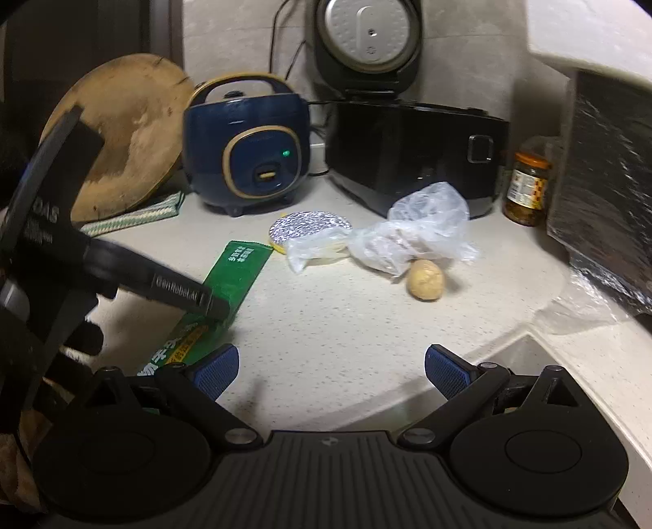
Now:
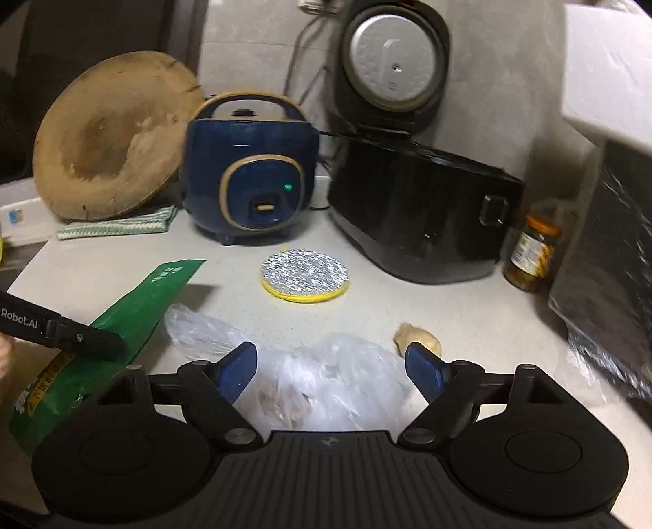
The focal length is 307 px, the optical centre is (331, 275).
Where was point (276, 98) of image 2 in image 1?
[262, 76]
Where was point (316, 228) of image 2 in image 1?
[318, 191]
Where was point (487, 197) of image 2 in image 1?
[472, 137]
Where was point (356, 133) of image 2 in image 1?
[343, 98]
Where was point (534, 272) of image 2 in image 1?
[530, 204]
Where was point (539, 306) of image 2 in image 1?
[539, 237]
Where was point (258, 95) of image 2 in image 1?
[245, 76]
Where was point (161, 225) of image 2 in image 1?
[171, 209]
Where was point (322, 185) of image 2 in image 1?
[318, 152]
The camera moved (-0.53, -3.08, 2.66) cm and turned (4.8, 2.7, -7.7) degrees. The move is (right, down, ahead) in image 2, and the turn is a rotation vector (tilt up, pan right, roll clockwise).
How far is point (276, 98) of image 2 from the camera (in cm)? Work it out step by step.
Match in image 1: (262, 76)
Lens distortion: too large to triangulate
Depth by eye ~ 41.7 cm
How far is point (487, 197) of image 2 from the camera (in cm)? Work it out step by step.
Match in image 1: (472, 137)
Lens distortion: too large to triangulate
Depth by eye ~ 34.3 cm
